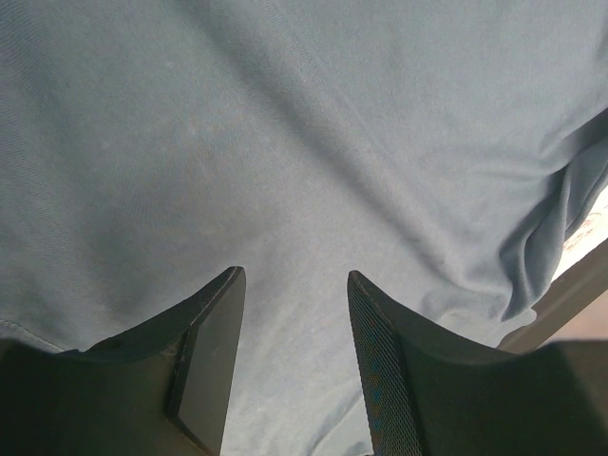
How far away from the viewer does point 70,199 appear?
131 millimetres

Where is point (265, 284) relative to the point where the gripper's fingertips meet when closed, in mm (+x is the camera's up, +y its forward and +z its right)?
(-9, 44, -15)

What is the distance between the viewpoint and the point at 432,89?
0.183 m

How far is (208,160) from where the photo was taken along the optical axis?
5.81 inches

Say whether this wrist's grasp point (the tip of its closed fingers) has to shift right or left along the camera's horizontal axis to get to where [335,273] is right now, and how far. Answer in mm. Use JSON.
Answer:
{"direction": "right", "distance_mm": 24}

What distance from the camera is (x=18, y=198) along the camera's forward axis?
4.84 inches

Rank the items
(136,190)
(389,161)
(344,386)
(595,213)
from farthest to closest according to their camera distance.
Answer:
(595,213) > (344,386) > (389,161) > (136,190)

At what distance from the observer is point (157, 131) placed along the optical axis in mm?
133

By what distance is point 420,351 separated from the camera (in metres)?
0.069

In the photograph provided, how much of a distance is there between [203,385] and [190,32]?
11.0 cm

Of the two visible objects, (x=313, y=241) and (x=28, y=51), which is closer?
(x=28, y=51)

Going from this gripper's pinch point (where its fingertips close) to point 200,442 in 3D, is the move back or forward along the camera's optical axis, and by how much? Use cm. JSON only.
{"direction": "back", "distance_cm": 6.1}

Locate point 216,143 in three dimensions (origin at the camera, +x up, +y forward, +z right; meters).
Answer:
(0.034, 0.146, -0.031)

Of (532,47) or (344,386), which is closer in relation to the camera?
(532,47)

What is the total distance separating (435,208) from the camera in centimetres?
22.9

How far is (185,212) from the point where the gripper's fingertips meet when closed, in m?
0.052

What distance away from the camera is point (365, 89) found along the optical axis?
0.543ft

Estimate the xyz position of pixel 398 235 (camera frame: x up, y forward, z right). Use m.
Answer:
(-0.002, 0.225, 0.062)

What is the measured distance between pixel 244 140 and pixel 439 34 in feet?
0.341

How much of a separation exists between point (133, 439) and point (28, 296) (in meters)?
0.111

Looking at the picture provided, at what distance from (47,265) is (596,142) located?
0.362 m

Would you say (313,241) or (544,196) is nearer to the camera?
(313,241)

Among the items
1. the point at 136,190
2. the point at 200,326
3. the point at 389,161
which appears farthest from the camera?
the point at 389,161

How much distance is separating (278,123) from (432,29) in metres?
0.084

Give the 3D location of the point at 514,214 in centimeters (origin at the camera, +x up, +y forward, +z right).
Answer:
(1.3, 27.7, 16.4)

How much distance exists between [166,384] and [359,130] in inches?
5.58

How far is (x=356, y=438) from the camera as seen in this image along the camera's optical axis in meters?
0.337
